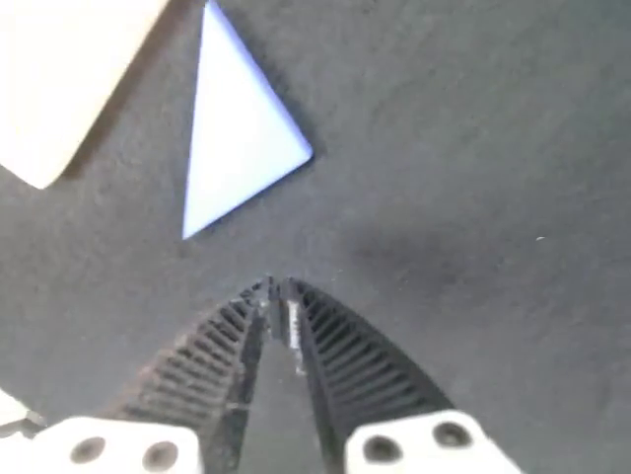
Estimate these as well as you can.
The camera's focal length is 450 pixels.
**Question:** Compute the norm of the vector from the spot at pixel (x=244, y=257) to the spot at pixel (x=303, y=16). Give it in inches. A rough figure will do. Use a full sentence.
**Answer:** The spot at pixel (x=303, y=16) lies at a distance from the spot at pixel (x=244, y=257) of about 3 inches.

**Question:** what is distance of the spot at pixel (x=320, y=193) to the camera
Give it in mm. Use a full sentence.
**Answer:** From the lens, the spot at pixel (x=320, y=193) is about 145 millimetres away.

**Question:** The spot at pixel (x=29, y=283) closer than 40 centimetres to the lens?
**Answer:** Yes

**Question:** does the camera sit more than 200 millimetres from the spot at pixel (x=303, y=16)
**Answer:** No

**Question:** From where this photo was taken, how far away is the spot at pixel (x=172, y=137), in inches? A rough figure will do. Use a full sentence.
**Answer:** Relative to the camera, the spot at pixel (x=172, y=137) sits at a depth of 5 inches.

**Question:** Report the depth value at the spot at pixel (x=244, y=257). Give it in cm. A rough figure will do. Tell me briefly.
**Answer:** The spot at pixel (x=244, y=257) sits 16 centimetres from the camera.

